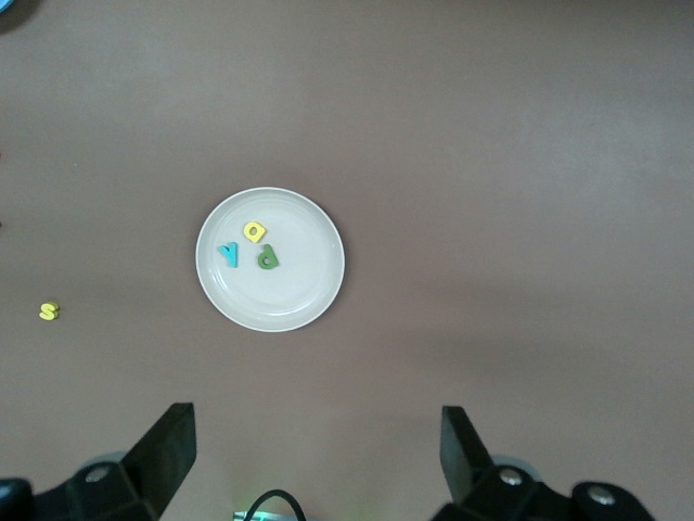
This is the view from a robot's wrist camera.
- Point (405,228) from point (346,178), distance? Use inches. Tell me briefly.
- Estimated: 4.1 in.
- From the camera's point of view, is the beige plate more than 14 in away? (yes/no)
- Yes
